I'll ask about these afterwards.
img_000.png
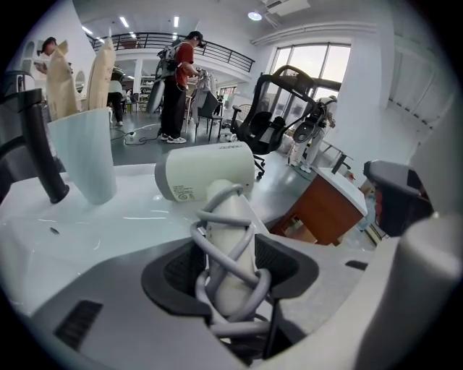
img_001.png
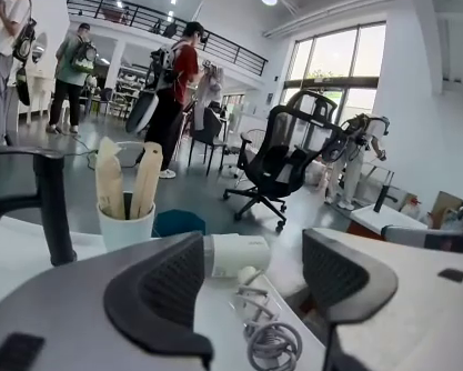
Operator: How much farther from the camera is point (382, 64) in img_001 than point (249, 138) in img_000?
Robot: 1185 mm.
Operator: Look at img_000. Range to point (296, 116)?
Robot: 778 mm.
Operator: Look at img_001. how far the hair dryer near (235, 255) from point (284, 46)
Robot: 7257 mm.
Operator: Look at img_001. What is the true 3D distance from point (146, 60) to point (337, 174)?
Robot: 5939 mm.
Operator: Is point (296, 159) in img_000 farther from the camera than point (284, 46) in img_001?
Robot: No.
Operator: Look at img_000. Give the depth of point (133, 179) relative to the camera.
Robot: 153 mm.
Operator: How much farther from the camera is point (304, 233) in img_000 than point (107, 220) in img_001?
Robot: 492 mm.
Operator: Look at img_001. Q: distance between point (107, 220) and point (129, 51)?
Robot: 6043 mm.
